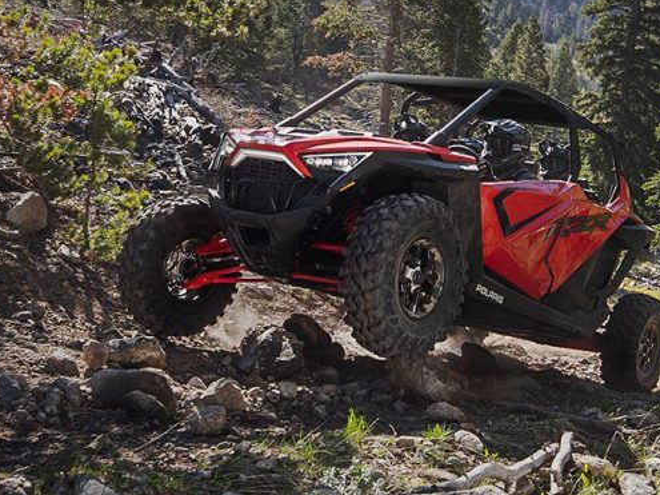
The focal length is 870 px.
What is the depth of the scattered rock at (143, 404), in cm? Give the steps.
Edges: (122, 398), (170, 414)
True size: about 25.2 cm
Size in pixels = sqrt((170 - 122)^2 + (414 - 398)^2) = 51 px
Distance = focal length * true size / size in pixels = 870 * 25.2 / 51 = 429.9 cm
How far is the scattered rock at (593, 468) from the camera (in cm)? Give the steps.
Edges: (572, 459), (617, 476)
True size: about 24.8 cm
Size in pixels = sqrt((617 - 572)^2 + (476 - 459)^2) = 48 px
Distance = focal length * true size / size in pixels = 870 * 24.8 / 48 = 449.5 cm
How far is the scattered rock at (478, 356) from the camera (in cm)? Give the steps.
Edges: (460, 359), (497, 359)
True size: about 30.5 cm
Size in pixels = 497 - 460 = 37 px
Distance = focal length * true size / size in pixels = 870 * 30.5 / 37 = 717.2 cm
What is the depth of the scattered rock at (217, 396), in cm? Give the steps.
Edges: (196, 397), (246, 407)
True size: about 27.6 cm
Size in pixels = sqrt((246 - 196)^2 + (407 - 397)^2) = 51 px
Distance = focal length * true size / size in pixels = 870 * 27.6 / 51 = 470.8 cm
